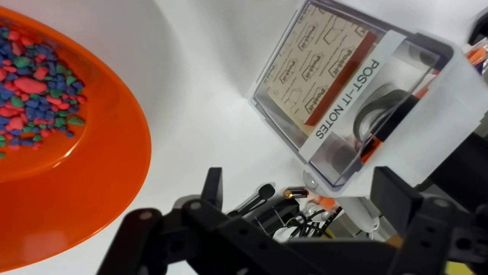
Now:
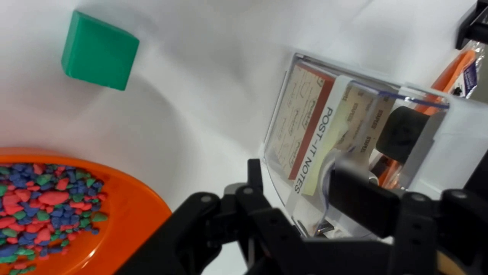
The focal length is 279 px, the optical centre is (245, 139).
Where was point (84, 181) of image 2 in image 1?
[64, 77]
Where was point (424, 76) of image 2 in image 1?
hidden
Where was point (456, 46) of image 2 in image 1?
[469, 41]
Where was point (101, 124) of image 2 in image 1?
[89, 21]
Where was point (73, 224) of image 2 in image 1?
[48, 120]
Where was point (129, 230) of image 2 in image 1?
[103, 139]
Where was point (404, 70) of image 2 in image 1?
hidden
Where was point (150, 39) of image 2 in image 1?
out of view
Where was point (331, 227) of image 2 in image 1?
[305, 194]
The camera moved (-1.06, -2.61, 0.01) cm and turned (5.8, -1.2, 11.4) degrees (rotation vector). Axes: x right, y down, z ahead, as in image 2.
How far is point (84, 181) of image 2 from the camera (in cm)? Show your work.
Match in image 1: (64, 77)
Lens distortion: small
Corrected for the turn = (64, 77) rotated by (-5.8, 1.2, -11.4) degrees = (68, 142)
Parallax in y = 142 − 181 = -39 px
Pixels from centre = 142 − 139 = 3 px
Depth = (focal length × move down − pixels from centre × move ahead) / parallax = (279 × (-2.61) − 3 × 0.01) / (-39) = (-728.19 − 0.03) / (-39) = -728.22 / (-39) = 18.7 cm
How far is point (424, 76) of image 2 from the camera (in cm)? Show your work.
Match in image 1: hidden, so can't triangulate
Depth by eye ≈ 40.7 cm
